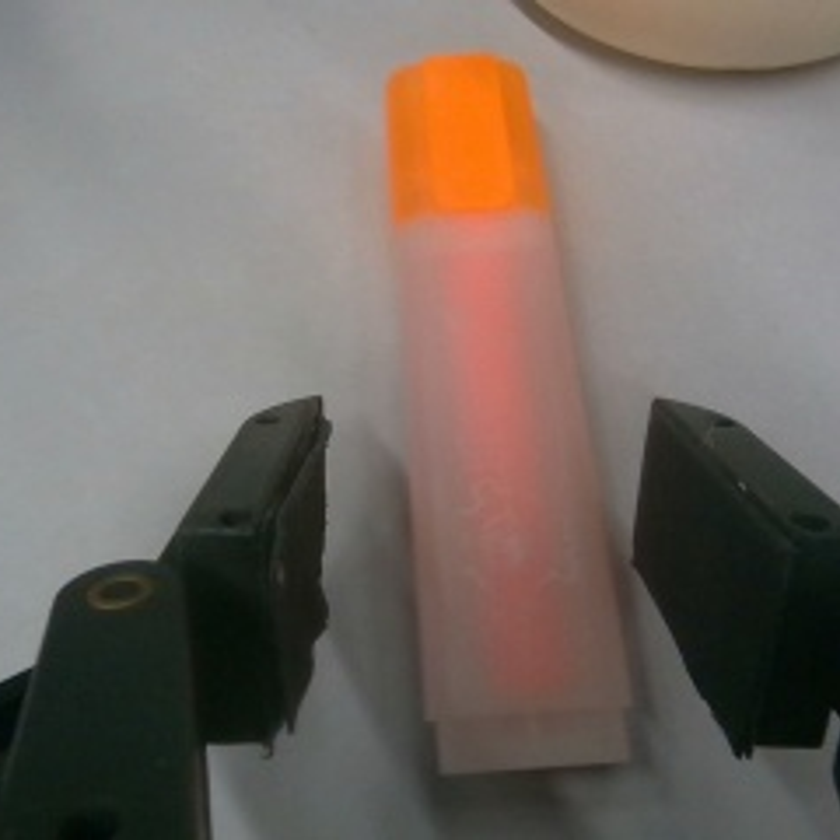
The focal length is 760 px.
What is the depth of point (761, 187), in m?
0.139
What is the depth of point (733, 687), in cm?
7.5
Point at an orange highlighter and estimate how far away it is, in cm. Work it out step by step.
Pixel: (498, 435)
Edges: (406, 418), (581, 405)
Size in pixels = sqrt((581 - 406)**2 + (418 - 405)**2) = 175 px
Real size ~ 2.5 cm
Depth = focal length * real size / size in pixels = 760 * 2.5 / 175 = 10.9 cm
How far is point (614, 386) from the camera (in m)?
0.124
